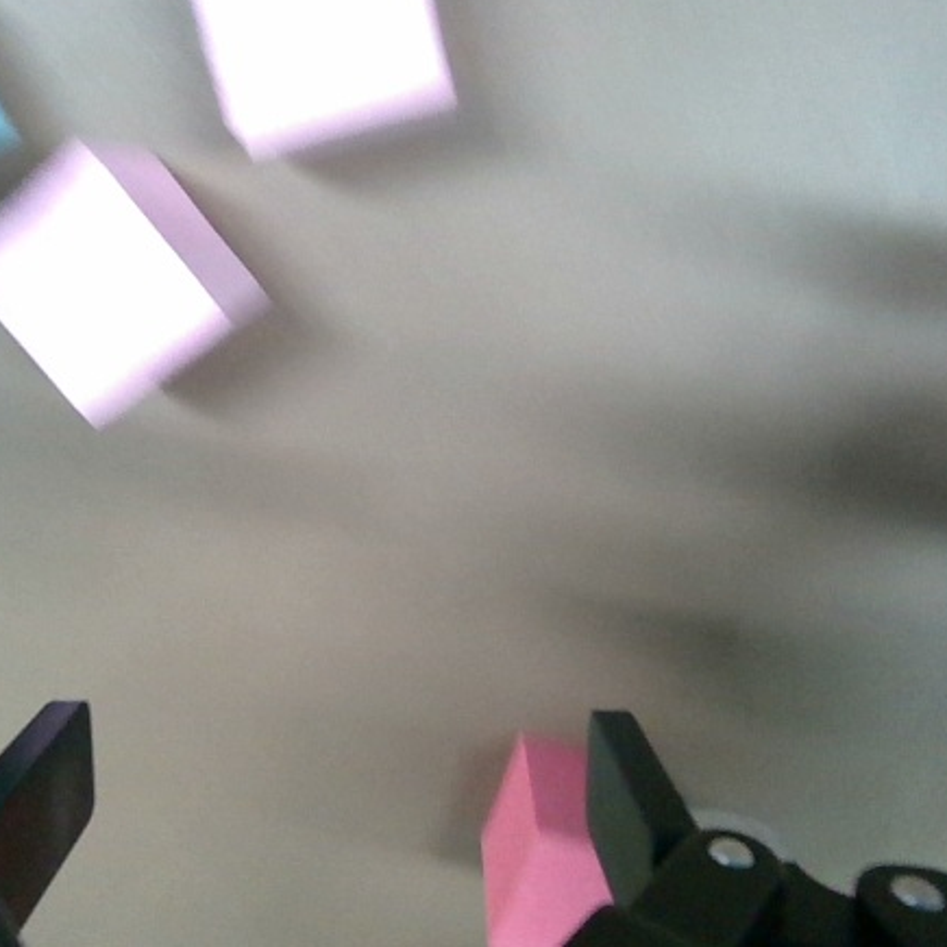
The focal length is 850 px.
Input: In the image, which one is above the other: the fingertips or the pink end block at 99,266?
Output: In the image, the pink end block at 99,266 is above the fingertips.
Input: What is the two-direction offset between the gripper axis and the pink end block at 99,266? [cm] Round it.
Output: The alignment correction needed for the pink end block at 99,266 in the tool frame is 8 centimetres left and 10 centimetres up.
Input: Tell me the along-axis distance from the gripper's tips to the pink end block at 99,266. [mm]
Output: The fingertips would come level with the pink end block at 99,266 after a forward move of 100 millimetres.
